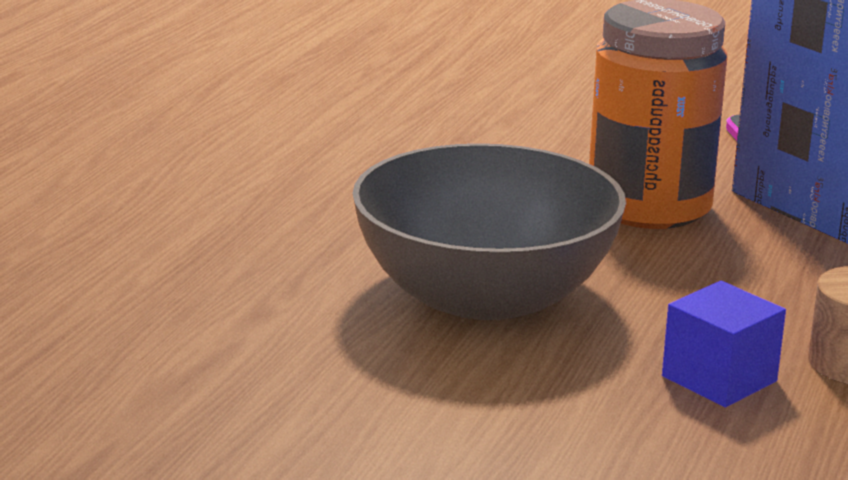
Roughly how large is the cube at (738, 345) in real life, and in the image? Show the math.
Actual span ≈ 5.3 cm
Endpoints: (665, 337), (780, 351)
Span in the image = sqrt((780 - 665)^2 + (351 - 337)^2) = 116 px
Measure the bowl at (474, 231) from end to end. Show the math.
Actual span ≈ 12.4 cm
Endpoints: (361, 231), (617, 231)
Span in the image = 617 - 361 = 256 px
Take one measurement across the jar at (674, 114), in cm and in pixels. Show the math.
Actual span ≈ 7.1 cm
Endpoints: (592, 109), (721, 118)
Span in the image = sqrt((721 - 592)^2 + (118 - 109)^2) = 129 px
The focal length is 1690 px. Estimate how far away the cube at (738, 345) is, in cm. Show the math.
Depth = focal length * actual span / span in the image = 1690 * 5.3 / 116 = 77.2 cm
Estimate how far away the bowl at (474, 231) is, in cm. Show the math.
Depth = focal length * actual span / span in the image = 1690 * 12.4 / 256 = 81.9 cm
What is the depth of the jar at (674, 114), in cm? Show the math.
Depth = focal length * actual span / span in the image = 1690 * 7.1 / 129 = 93.0 cm
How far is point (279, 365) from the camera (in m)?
0.797
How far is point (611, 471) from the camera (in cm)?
71.9
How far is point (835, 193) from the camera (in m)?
0.931
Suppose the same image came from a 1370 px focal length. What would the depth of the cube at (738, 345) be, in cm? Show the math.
Depth = focal length * actual span / span in the image = 1370 * 5.3 / 116 = 62.6 cm
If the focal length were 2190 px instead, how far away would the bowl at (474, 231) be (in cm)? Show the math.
Depth = focal length * actual span / span in the image = 2190 * 12.4 / 256 = 106.1 cm
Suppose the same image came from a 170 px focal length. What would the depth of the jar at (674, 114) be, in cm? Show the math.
Depth = focal length * actual span / span in the image = 170 * 7.1 / 129 = 9.4 cm
